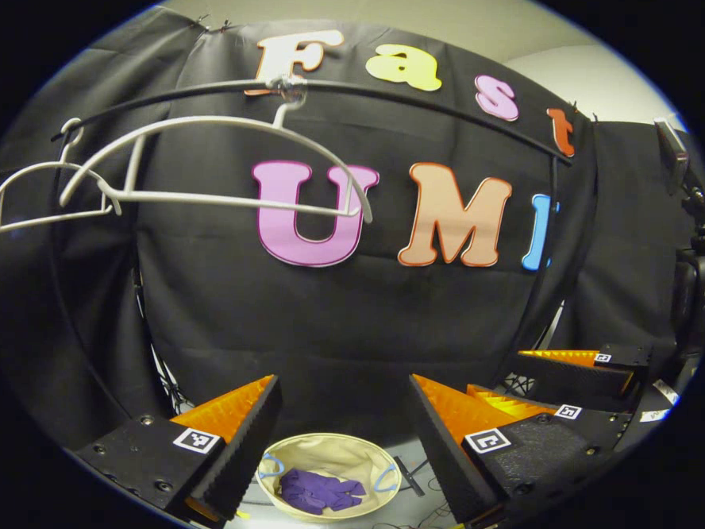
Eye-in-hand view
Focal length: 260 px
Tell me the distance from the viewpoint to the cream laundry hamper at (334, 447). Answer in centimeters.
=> 46.4 cm
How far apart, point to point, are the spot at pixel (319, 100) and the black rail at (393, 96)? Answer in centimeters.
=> 39.5 cm
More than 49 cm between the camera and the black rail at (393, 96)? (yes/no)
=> no
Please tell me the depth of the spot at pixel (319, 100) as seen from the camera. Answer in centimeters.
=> 50.2 cm
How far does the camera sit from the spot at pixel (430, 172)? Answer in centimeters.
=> 55.1 cm
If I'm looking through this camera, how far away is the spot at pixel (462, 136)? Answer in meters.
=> 0.560 m
